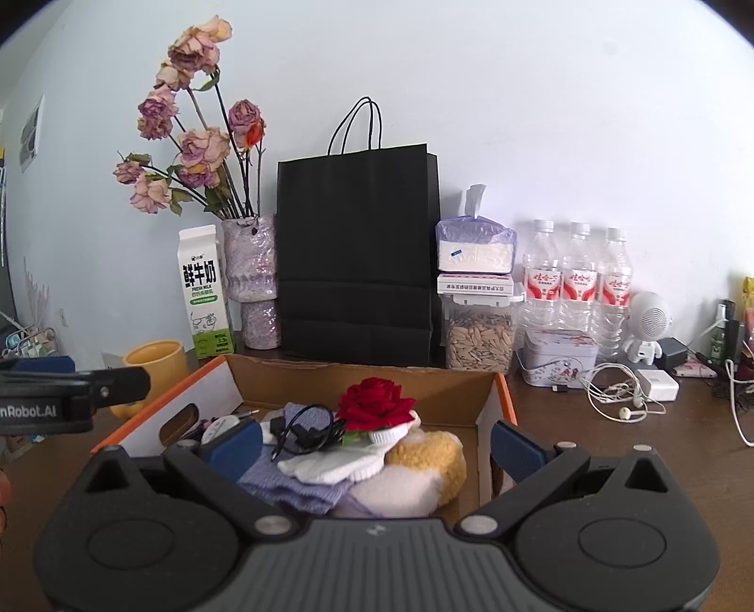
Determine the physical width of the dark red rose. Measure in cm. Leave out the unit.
3.8
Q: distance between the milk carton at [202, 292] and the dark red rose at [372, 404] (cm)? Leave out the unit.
44.6
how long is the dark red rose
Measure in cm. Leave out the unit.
5.5
